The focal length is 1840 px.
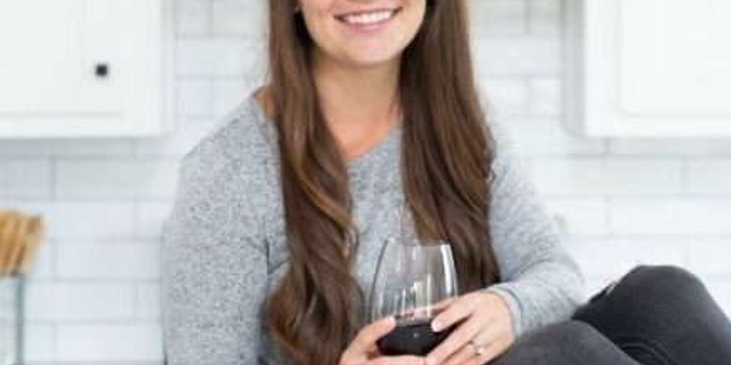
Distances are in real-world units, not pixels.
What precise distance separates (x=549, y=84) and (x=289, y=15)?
160 cm

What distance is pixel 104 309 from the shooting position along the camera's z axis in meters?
4.06

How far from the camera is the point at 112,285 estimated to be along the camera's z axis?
406 cm

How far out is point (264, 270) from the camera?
2380mm

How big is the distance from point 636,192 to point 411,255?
216 cm

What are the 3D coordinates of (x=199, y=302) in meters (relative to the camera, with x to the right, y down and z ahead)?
(-0.21, 0.15, 2.32)

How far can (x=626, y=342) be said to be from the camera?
231 cm

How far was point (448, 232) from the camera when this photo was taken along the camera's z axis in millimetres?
2548

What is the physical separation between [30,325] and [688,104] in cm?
150

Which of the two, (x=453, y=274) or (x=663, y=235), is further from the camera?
(x=663, y=235)

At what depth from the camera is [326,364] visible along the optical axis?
7.78ft

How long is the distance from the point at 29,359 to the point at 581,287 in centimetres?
187

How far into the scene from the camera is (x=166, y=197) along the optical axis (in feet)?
13.4

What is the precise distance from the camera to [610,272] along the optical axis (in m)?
4.09

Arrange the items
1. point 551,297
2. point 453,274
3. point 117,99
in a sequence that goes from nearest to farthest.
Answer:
point 453,274
point 551,297
point 117,99

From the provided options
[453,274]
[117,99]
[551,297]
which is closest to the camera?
[453,274]

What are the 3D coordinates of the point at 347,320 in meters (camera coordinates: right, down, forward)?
(-0.02, 0.18, 2.38)

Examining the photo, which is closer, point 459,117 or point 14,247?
point 459,117

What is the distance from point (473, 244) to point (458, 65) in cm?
25

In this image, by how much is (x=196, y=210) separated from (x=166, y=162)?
171 cm

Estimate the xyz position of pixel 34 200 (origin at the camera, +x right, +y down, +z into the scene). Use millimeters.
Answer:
(-725, 40, 4059)

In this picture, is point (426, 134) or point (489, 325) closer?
point (489, 325)

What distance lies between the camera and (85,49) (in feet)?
12.0
